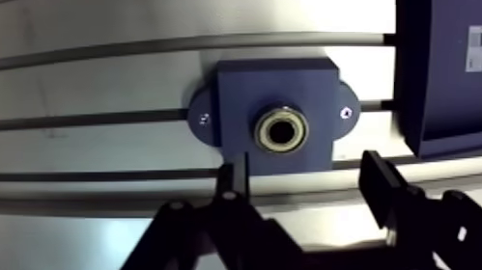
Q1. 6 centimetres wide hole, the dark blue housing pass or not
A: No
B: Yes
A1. A: No

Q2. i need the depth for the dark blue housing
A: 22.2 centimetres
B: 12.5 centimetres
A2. A: 22.2 centimetres

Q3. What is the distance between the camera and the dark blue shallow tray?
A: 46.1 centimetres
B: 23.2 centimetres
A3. B: 23.2 centimetres

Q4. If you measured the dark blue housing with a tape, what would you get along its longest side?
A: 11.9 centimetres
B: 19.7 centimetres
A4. A: 11.9 centimetres

